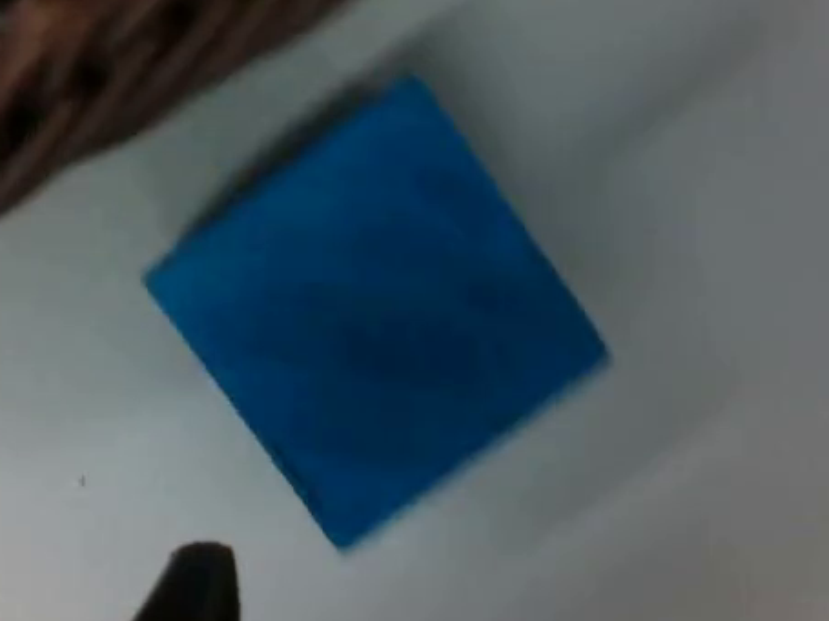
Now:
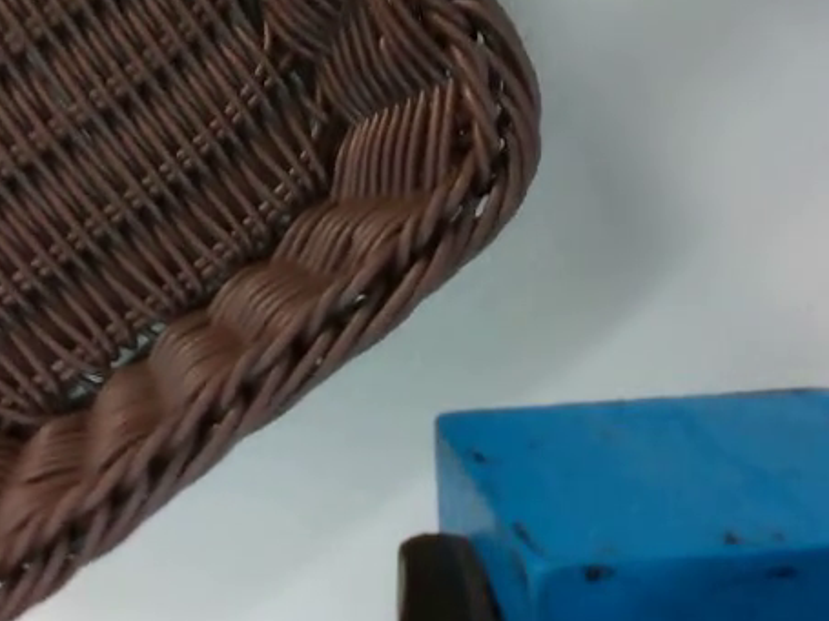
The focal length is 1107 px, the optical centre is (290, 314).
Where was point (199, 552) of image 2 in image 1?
[55, 331]
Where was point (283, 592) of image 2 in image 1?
[165, 400]
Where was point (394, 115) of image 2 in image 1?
out of view
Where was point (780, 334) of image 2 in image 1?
out of view
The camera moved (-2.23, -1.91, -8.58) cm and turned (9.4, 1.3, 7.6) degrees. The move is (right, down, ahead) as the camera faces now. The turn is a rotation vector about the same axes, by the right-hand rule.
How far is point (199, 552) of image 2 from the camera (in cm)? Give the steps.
Match in image 1: (55, 331)
Lens distortion: small
Without the rotation = (55, 331) rotated by (-9.4, -1.3, -7.6) degrees = (41, 548)
Disparity in x = 41 - 199 = -158 px
Pixels from centre = 41 - 290 = -249 px
Depth = (focal length * move right - pixels from centre * move ahead) / disparity = (1107 * (-2.23) - (-249) * (-8.58)) / (-158) = (-2468.61 - 2136.42) / (-158) = -4605.03 / (-158) = 29.1 cm
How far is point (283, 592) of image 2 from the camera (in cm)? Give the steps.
Match in image 1: (165, 400)
Lens distortion: small
Without the rotation = (165, 400) rotated by (-9.4, -1.3, -7.6) degrees = (161, 605)
Disparity in x = 161 - 283 = -122 px
Pixels from centre = 161 - 290 = -129 px
Depth = (focal length * move right - pixels from centre * move ahead) / disparity = (1107 * (-2.23) - (-129) * (-8.58)) / (-122) = (-2468.61 - 1106.82) / (-122) = -3575.43 / (-122) = 29.3 cm
